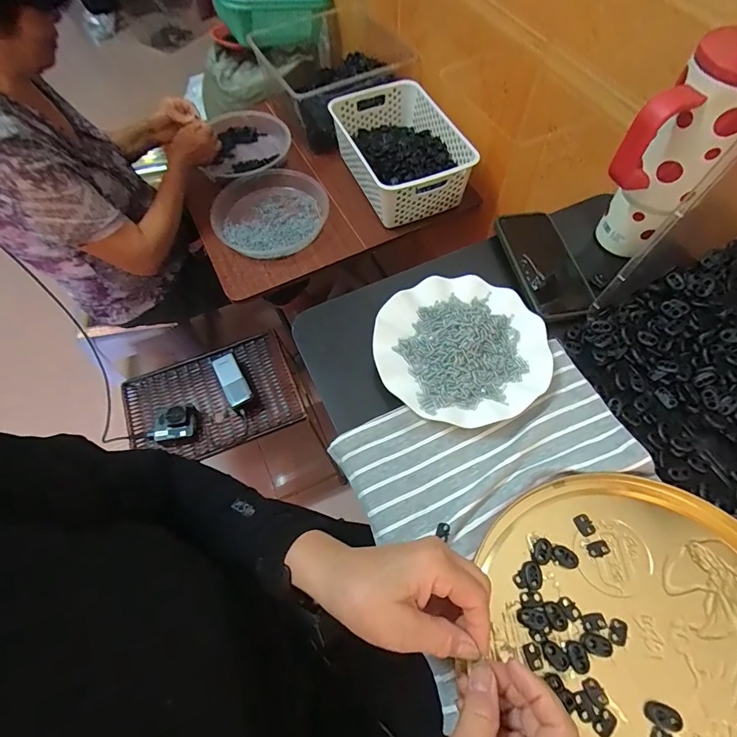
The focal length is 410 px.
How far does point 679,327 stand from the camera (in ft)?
1.392

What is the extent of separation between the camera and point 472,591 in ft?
0.910

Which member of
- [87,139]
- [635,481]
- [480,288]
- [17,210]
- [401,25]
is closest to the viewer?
[635,481]

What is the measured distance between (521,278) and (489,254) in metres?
0.055

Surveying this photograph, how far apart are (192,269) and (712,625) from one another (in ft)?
3.349

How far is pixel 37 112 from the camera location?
26.83 inches

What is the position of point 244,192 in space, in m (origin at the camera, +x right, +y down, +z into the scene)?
(-0.272, -0.387, 0.901)

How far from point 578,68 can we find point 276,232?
0.576 metres

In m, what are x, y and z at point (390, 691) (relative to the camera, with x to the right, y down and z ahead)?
(0.022, 0.310, 0.394)

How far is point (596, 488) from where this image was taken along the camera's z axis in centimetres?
38.3

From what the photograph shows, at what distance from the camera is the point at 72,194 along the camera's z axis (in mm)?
677

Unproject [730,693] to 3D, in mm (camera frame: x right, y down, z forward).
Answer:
(275, 247, 312)

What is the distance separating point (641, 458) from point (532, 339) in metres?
0.154

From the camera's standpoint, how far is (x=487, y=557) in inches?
14.30

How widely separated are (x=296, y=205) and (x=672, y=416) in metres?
0.771

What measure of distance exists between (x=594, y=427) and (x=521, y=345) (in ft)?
0.369

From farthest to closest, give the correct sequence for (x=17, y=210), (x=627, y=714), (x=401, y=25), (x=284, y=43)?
(x=284, y=43) → (x=401, y=25) → (x=17, y=210) → (x=627, y=714)

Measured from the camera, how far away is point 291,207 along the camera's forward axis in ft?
2.893

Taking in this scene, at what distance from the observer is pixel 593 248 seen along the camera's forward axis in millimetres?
544

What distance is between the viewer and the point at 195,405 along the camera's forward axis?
0.915 meters

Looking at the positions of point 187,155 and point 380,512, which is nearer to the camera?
point 380,512

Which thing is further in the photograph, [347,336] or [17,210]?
[17,210]

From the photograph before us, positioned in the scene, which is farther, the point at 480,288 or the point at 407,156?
the point at 407,156
